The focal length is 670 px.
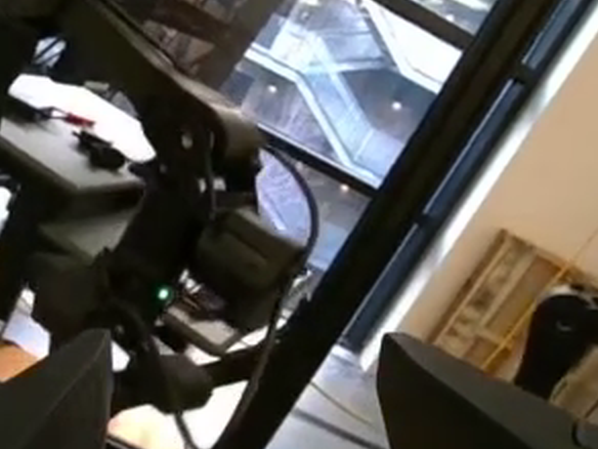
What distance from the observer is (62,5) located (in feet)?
1.69

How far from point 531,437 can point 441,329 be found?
144.76 inches

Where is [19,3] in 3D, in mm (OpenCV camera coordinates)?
(-230, -183, 519)

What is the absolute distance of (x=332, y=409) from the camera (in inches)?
124.38

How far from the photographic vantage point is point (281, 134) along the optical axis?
3.48 m

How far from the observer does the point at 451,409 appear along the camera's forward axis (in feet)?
0.28

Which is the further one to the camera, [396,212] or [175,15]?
[175,15]

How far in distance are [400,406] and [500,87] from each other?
53.1 centimetres

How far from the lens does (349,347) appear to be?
153.52 inches

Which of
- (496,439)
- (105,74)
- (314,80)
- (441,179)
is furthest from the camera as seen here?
(314,80)

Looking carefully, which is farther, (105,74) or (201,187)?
(105,74)

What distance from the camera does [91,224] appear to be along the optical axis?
1.09 metres

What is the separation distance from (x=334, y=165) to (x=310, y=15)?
756 mm

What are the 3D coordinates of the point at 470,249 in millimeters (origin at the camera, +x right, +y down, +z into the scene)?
(835, 127, 3538)

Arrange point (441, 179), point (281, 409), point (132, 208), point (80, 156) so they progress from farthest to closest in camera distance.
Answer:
point (132, 208) > point (80, 156) > point (281, 409) > point (441, 179)

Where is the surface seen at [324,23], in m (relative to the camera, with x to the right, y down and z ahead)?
(0.107, -0.989, 3.367)

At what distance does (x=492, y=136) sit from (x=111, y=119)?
8.539 feet

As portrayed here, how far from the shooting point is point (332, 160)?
3534 mm

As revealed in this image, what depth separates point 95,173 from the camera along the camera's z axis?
1.11 m

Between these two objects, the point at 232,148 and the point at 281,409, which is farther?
the point at 281,409

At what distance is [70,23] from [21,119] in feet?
2.32

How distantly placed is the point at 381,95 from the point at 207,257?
10.213 feet

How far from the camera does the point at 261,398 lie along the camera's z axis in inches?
25.67
